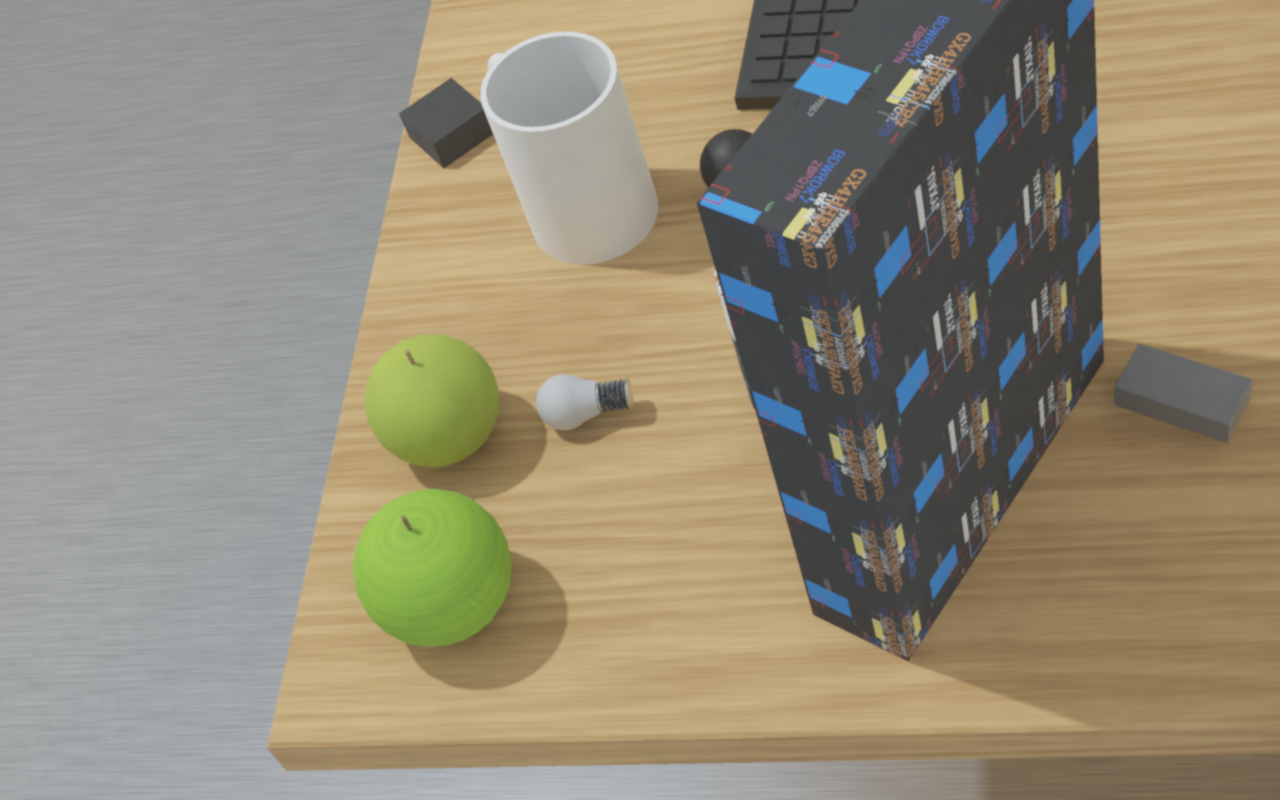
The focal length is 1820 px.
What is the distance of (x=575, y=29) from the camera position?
115.4 centimetres

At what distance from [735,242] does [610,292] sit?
1.232 ft

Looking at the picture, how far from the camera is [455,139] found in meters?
1.096

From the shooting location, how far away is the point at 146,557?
1.952 meters

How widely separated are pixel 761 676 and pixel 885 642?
0.061 metres

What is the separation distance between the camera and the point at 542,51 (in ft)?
3.275

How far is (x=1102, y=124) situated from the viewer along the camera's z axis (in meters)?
1.010

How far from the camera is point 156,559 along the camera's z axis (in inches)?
76.67

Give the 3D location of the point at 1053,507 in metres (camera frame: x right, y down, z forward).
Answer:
(0.198, 0.051, 0.872)

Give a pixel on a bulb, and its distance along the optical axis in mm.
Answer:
(580, 400), 944 mm

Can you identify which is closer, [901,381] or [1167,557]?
[901,381]

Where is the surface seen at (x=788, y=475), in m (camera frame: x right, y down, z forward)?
(0.062, 0.032, 0.763)

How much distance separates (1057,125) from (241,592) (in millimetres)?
1329

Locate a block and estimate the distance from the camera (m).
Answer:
(446, 122), 1.096 m

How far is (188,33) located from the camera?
8.140ft

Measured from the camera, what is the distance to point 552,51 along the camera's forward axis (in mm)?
999

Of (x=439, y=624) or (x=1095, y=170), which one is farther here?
(x=439, y=624)

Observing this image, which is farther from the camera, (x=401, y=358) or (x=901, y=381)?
(x=401, y=358)

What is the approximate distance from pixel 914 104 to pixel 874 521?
0.612ft
